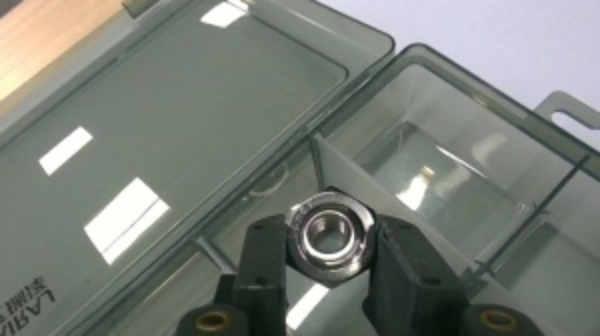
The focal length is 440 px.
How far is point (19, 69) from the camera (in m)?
0.258
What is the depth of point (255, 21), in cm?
21.1
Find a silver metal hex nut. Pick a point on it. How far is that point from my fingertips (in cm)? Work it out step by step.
Where the fingertips would meet: pixel (330, 250), depth ≈ 11.4 cm
Silver metal hex nut: pixel (331, 219), depth ≈ 9.0 cm
Ahead = object depth - fingertip depth = 9.0 - 11.4 = -2.4 cm
Right of the fingertips ≈ -0.2 cm
Down from the fingertips ≈ -0.8 cm
Total distance = √(ahead² + right² + down²) = √((-2.4)² + (-0.2)² + (-0.8)²) = 2.5 cm
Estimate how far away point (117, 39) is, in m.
0.217
